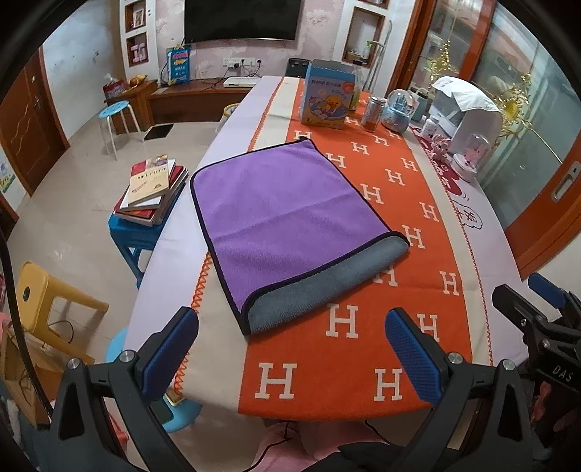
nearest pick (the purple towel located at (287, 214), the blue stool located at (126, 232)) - The purple towel
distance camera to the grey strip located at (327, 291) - 29 centimeters
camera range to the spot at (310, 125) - 55 centimeters
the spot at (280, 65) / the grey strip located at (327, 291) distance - 231 centimeters
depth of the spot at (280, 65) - 168 centimeters
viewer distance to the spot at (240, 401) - 21 centimeters
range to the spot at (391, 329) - 10 centimeters
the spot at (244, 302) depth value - 26 centimeters
